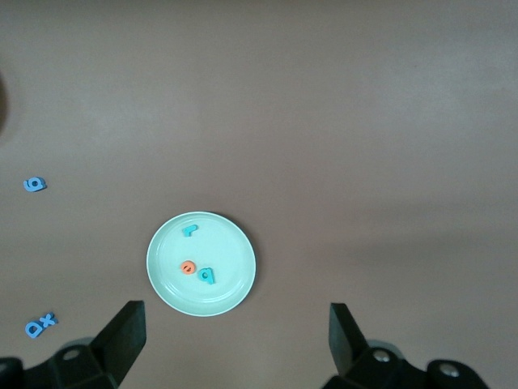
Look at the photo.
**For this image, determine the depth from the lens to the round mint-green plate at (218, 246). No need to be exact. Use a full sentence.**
In this image, the depth of the round mint-green plate at (218, 246) is roughly 23in.

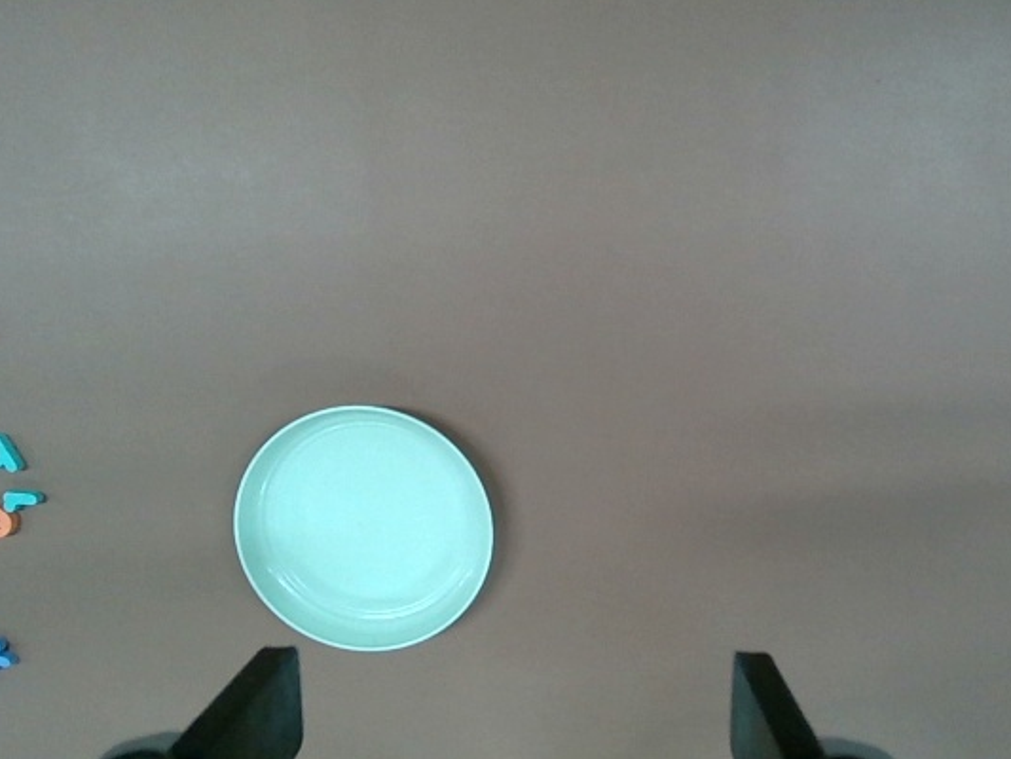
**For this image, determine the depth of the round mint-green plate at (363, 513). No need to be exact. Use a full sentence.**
In this image, the depth of the round mint-green plate at (363, 513) is roughly 23in.

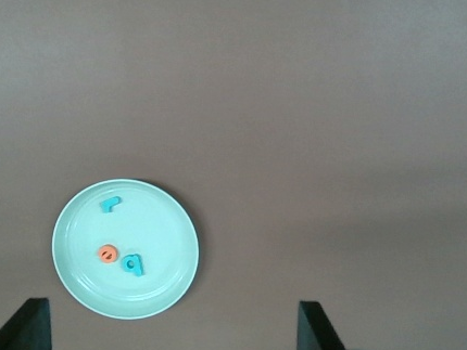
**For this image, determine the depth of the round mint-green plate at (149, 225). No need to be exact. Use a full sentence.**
In this image, the depth of the round mint-green plate at (149, 225) is roughly 23in.

